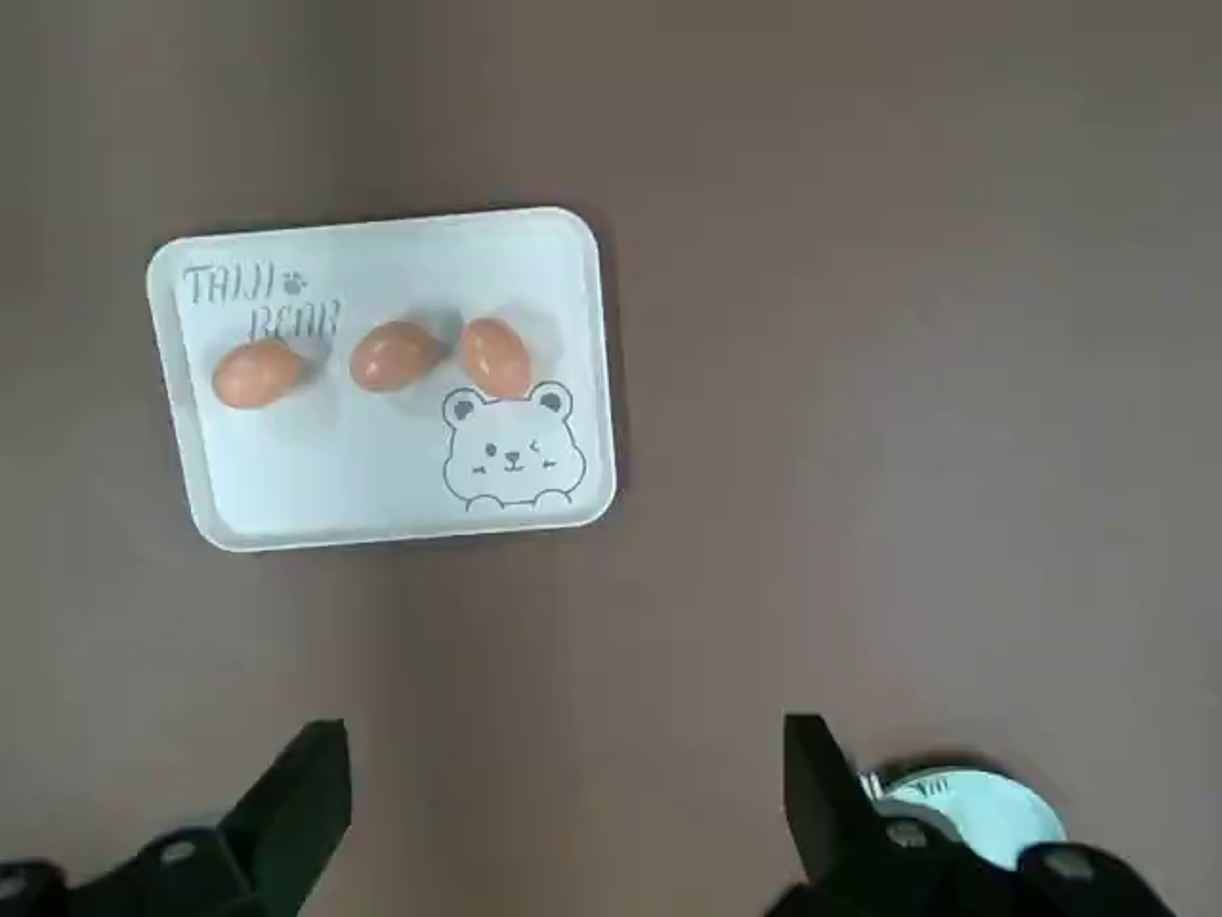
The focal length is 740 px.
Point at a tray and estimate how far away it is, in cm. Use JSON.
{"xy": [382, 488], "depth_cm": 53.4}
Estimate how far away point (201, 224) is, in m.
0.499
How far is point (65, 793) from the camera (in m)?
0.579
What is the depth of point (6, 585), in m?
0.546
